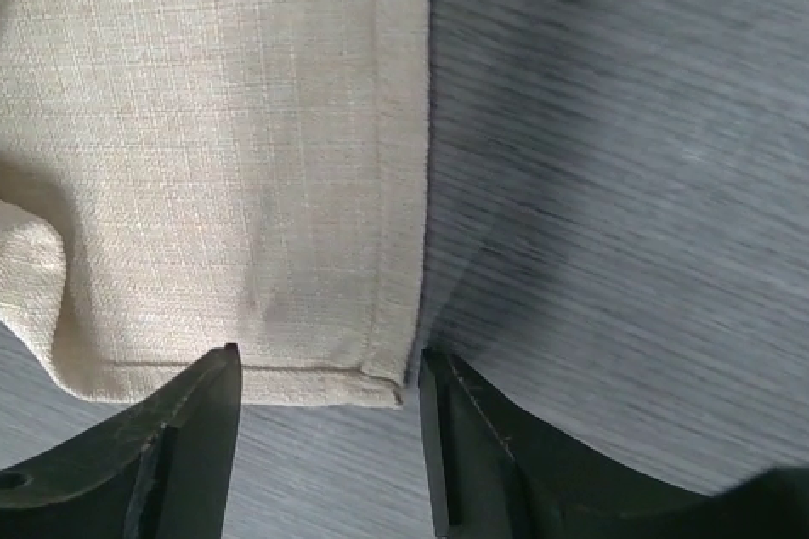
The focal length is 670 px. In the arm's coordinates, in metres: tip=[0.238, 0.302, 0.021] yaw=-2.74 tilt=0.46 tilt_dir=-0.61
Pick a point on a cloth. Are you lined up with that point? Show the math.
Cloth: at (124, 107)
Going straight down, the gripper lands at: (339, 351)
Gap right in the picture ≈ -0.045 m
Gap up in the picture ≈ 0.054 m
Picture right, in the arm's axes = (cos(yaw), sin(yaw)) = (cos(-2.74), sin(-2.74)) = (-0.920, -0.391)
Picture up, in the arm's axes = (-sin(yaw), cos(yaw)) = (0.391, -0.920)
Move = gap right × picture right + gap up × picture up = -0.045 × (-0.920, -0.391) + 0.054 × (0.391, -0.920) = (0.063, -0.032) m
New position = tip + move = (0.238, 0.302) + (0.063, -0.032) = (0.301, 0.270) m
Length of the move = √(0.063² + (-0.032)²) = 0.071 m
Lined up (within 0.02 m)? 0.071 ≥ 0.02, so no
